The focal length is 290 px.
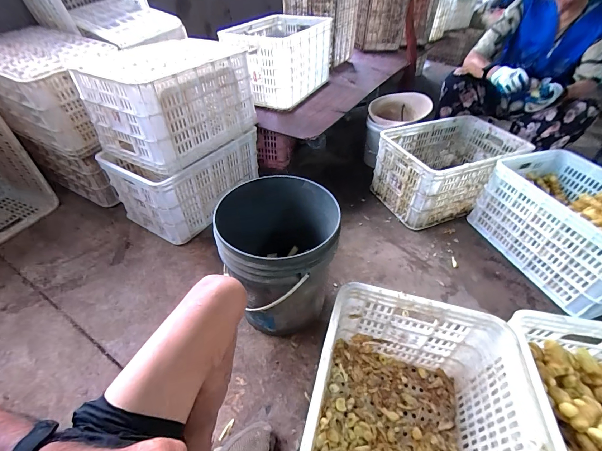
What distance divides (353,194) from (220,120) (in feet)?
2.292

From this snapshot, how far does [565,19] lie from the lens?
1.132 meters

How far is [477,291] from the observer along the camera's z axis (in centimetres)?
100.3

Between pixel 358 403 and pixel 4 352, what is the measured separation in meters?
0.994

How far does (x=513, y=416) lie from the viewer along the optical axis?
51.2 centimetres

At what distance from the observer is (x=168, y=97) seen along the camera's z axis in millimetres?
865

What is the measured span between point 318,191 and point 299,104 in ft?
2.641

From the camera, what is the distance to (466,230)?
1.228 meters

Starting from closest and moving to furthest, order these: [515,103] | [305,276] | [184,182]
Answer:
[305,276]
[184,182]
[515,103]

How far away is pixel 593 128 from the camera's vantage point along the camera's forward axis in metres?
1.880

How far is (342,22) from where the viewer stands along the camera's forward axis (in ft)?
5.747

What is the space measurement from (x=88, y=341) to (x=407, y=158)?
122.4 centimetres

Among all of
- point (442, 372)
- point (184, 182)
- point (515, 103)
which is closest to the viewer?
point (442, 372)

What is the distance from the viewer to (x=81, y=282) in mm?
995

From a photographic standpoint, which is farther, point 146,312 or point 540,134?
point 540,134

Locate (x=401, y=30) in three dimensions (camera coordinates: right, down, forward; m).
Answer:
(0.787, -1.524, 2.245)

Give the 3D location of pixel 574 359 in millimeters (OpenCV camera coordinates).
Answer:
(606, 298, 635)

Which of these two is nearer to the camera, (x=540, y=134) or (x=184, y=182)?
(x=184, y=182)

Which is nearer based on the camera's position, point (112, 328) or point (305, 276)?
point (305, 276)

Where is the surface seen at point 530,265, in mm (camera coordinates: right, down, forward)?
(825, 145, 1030)

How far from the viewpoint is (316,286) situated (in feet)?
2.325

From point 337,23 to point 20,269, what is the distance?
198.4cm

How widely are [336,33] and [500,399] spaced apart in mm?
1904
